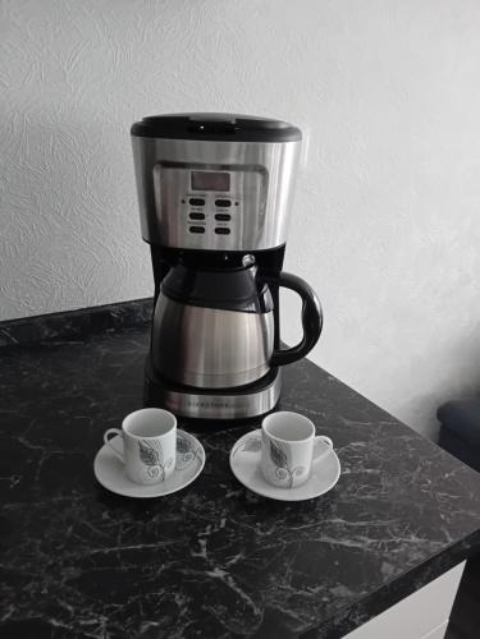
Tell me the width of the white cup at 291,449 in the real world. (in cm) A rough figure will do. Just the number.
7
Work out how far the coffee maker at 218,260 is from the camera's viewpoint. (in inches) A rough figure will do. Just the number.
38
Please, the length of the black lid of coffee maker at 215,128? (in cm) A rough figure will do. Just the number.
18
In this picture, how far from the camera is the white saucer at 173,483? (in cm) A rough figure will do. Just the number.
86
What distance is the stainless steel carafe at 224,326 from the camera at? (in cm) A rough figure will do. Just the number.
94
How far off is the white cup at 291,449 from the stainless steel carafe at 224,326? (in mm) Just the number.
171
